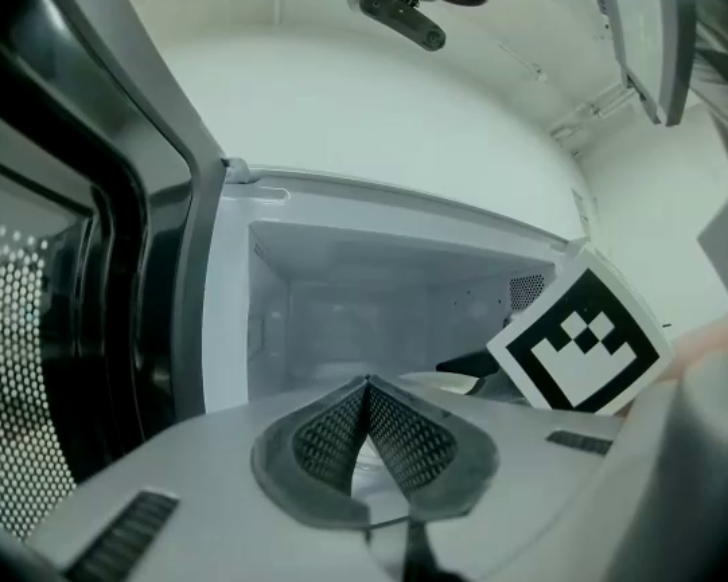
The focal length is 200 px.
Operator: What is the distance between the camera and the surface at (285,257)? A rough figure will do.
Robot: Around 177 mm.
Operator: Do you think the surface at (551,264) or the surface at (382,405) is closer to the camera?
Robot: The surface at (382,405) is closest.
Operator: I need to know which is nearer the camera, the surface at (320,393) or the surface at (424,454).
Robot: The surface at (424,454), it seems.
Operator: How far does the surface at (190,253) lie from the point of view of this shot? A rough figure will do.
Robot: The surface at (190,253) sits about 62 mm away.
